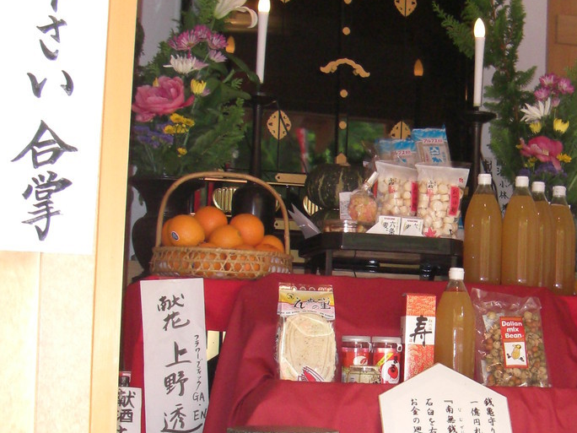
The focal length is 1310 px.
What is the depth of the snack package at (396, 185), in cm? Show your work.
Edge pixels: (396, 164), (396, 216)
True size ≈ 13.8 cm
Apparent size = 216 − 164 = 52 px
Depth = focal length × true size / apparent size = 1310 × 13.8 / 52 = 347.7 cm
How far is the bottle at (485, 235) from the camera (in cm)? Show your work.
Edge pixels: (484, 172), (481, 282)
True size ≈ 28.0 cm
Apparent size = √((484 − 481)² + (282 − 172)²) = 110 px
Depth = focal length × true size / apparent size = 1310 × 28.0 / 110 = 333.5 cm
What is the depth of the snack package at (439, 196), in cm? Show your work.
Edge pixels: (441, 165), (441, 237)
True size ≈ 19.1 cm
Apparent size = 237 − 165 = 72 px
Depth = focal length × true size / apparent size = 1310 × 19.1 / 72 = 347.5 cm
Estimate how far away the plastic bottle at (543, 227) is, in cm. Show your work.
Edge pixels: (541, 180), (549, 288)
True size ≈ 27.9 cm
Apparent size = √((549 − 541)² + (288 − 180)²) = 108 px
Depth = focal length × true size / apparent size = 1310 × 27.9 / 108 = 338.4 cm
